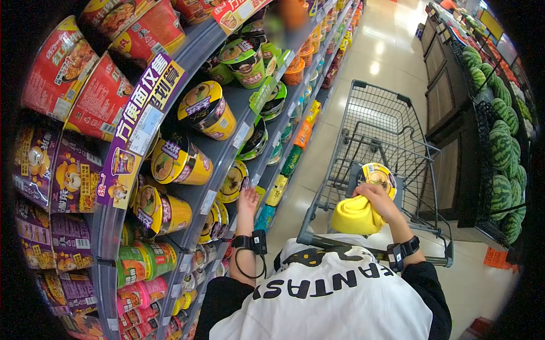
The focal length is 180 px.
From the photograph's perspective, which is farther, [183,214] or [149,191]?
[183,214]

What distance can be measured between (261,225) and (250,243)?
2.138ft

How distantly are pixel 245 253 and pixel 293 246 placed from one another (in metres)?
0.15

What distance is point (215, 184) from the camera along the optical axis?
1.502 ft

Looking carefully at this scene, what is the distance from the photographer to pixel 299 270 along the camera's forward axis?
0.854 ft

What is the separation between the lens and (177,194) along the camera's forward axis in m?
0.46

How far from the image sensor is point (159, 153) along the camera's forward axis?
0.33 m

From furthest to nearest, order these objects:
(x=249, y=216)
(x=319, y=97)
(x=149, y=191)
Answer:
1. (x=319, y=97)
2. (x=249, y=216)
3. (x=149, y=191)

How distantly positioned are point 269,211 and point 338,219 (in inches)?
30.81

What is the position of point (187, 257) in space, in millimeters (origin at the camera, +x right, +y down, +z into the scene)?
(-270, 264, 425)

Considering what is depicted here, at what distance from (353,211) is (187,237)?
0.43 m

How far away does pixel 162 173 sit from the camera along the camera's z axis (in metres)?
0.32

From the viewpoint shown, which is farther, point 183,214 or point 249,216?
point 249,216

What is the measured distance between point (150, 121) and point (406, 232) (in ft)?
1.76

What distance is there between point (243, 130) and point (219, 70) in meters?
0.21

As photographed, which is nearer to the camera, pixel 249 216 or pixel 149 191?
pixel 149 191

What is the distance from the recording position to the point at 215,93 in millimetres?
338

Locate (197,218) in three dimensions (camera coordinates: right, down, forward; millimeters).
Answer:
(-220, 133, 433)

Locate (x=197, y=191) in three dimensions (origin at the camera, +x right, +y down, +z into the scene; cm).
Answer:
(-21.4, 5.8, 43.3)

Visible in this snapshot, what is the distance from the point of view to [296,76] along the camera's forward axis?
73.7 centimetres

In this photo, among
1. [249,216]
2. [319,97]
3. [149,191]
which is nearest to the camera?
[149,191]

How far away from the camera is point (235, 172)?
2.109ft

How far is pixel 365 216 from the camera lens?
334 millimetres
